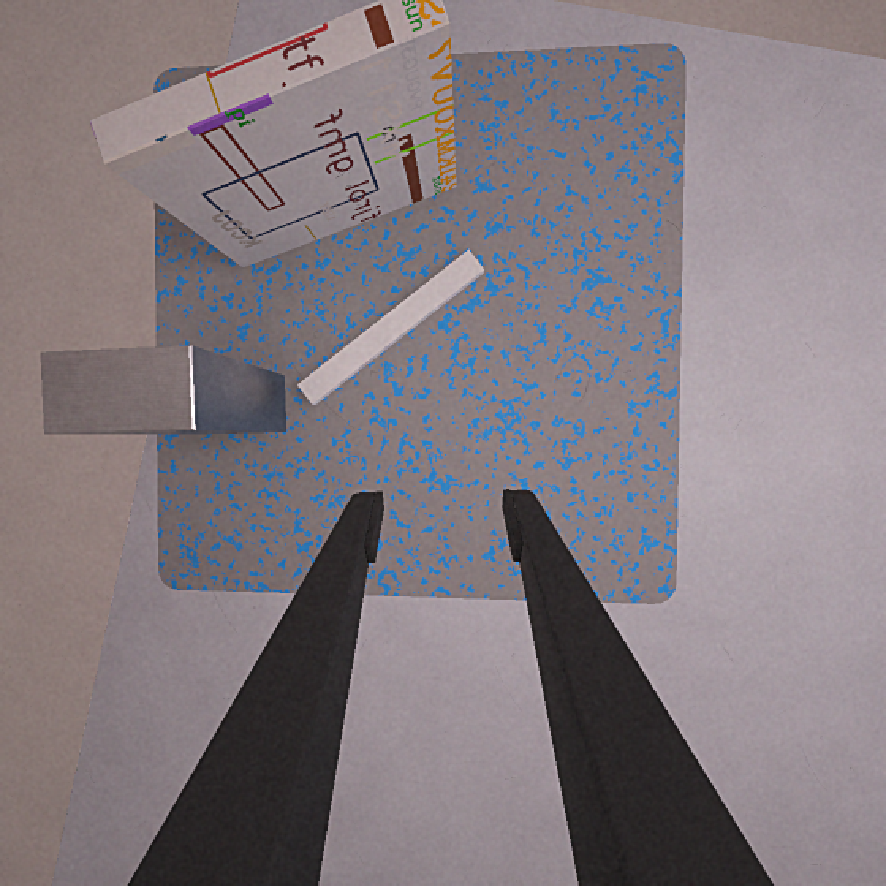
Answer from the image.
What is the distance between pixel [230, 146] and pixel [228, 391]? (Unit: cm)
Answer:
11.4
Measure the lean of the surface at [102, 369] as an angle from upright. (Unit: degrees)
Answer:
90
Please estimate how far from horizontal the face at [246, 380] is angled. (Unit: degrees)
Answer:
90
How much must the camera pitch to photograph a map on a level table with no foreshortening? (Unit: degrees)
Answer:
4
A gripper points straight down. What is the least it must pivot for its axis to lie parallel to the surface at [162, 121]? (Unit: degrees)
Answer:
90
